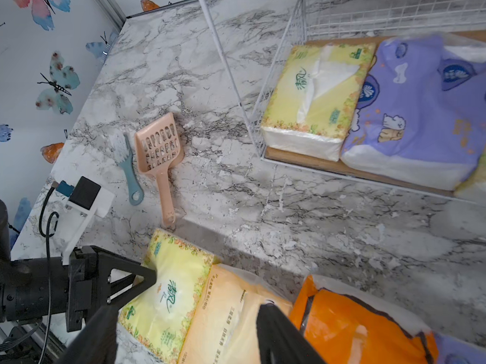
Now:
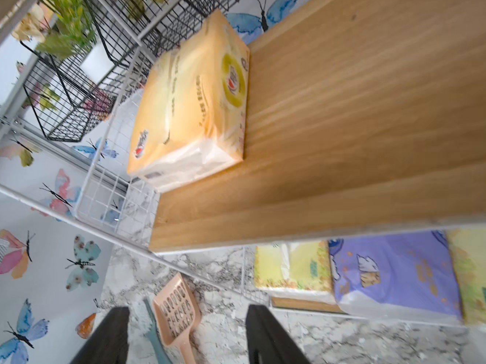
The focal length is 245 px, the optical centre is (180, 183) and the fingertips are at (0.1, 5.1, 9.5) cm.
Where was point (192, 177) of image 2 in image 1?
out of view
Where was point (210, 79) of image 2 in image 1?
out of view
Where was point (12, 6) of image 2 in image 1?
out of view
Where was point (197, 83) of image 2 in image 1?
out of view
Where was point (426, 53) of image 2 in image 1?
out of view
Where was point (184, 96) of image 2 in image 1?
out of view
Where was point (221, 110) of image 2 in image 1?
out of view
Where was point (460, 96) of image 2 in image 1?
out of view
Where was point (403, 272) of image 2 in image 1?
[437, 127]
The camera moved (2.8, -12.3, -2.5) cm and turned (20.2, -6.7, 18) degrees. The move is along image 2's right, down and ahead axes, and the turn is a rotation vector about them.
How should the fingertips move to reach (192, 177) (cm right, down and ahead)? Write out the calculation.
Match in image 1: out of view, so can't triangulate
Estimated depth ≈ 19.8 cm
Right of the camera = (x - centre x) × depth / focal length = (192 - 180) × 19.8 / 245 = 1.0 cm
Down from the camera = (y - centre y) × depth / focal length = (177 - 183) × 19.8 / 245 = -0.5 cm
From the fingertips = (right, down, depth) - fingertips = (1.0, -0.5, 19.8) - (0.1, 5.1, 9.5) = (0.9, -5.6, 10.3) cm
Would the fingertips close on that exact spot? no
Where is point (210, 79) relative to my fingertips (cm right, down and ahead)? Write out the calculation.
Match in image 1: out of view, so can't triangulate
Estimated depth ≈ 17.4 cm
Right of the camera ≈ 2.1 cm
Down from the camera ≈ -6.9 cm
From the fingertips = (right, down, depth) - fingertips = (2.1, -6.9, 17.4) - (0.1, 5.1, 9.5) = (2.0, -12.0, 7.9) cm
Would the fingertips close on that exact spot? no
